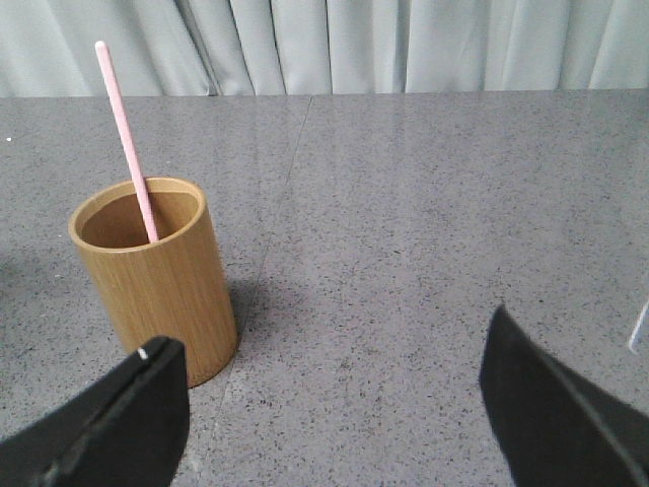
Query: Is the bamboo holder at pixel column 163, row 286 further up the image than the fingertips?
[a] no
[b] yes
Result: b
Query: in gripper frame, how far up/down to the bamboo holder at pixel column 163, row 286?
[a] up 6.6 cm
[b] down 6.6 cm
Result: b
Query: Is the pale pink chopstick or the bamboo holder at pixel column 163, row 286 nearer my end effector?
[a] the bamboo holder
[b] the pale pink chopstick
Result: a
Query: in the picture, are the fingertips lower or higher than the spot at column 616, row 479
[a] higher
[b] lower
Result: a
